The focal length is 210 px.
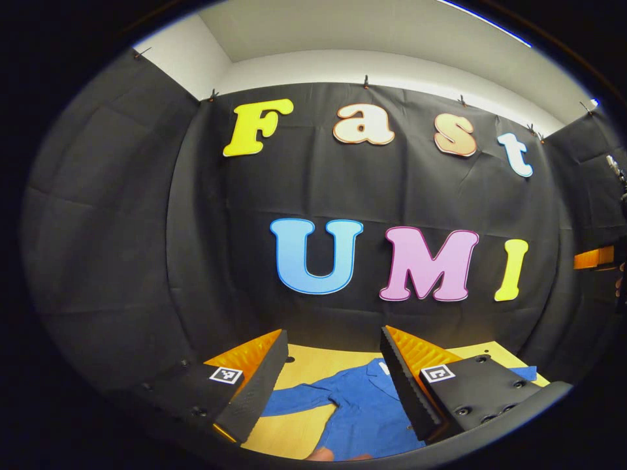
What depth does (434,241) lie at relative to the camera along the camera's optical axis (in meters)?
0.668

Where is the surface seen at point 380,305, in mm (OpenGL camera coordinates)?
(255, -309, -736)

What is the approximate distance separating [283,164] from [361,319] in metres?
0.764

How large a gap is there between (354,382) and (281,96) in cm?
138.1

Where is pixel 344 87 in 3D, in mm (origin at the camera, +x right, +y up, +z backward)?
(125, 800, -755)

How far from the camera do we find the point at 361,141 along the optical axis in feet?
2.386

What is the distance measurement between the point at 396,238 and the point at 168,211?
911 millimetres

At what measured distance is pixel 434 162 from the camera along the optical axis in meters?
0.659

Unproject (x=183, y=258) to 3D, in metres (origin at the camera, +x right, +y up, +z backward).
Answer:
(-0.556, -0.107, -0.765)

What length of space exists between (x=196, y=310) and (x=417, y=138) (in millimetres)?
1253

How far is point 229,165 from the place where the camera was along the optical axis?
802mm

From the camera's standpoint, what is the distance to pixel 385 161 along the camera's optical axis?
0.717m

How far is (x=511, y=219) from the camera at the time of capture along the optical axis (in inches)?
22.34

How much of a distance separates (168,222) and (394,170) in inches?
36.66

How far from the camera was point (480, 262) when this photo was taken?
61.7 cm

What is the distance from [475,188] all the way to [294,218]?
2.360 ft

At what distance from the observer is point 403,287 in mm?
695

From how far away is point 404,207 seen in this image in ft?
2.311
